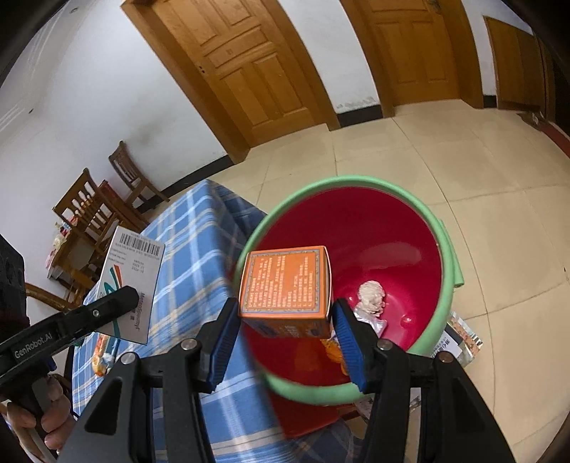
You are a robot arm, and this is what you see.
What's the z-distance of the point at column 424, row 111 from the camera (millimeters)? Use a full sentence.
Seen from the camera, the point at column 424, row 111 lies at a depth of 1188 mm.
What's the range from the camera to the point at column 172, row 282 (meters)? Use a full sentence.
Measured from the camera, the point at column 172, row 282 is 0.255 m away.
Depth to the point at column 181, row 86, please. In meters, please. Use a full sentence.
The camera sees the point at column 181, row 86 at a depth of 1.229 m.
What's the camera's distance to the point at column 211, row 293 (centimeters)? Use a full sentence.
The estimated depth of the point at column 211, row 293 from the camera is 21.0 cm.
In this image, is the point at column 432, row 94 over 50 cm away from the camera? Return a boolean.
True
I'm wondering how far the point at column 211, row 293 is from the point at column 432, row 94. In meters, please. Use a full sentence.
The distance from the point at column 432, row 94 to the point at column 211, row 293 is 2.115 m.
